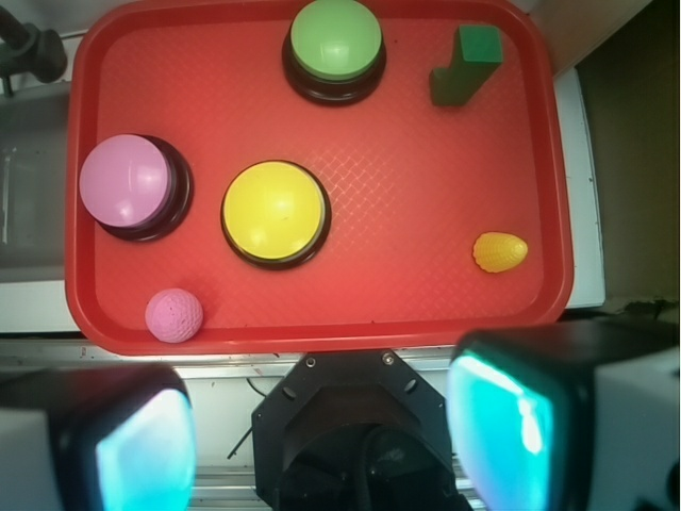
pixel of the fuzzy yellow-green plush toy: fuzzy yellow-green plush toy not found
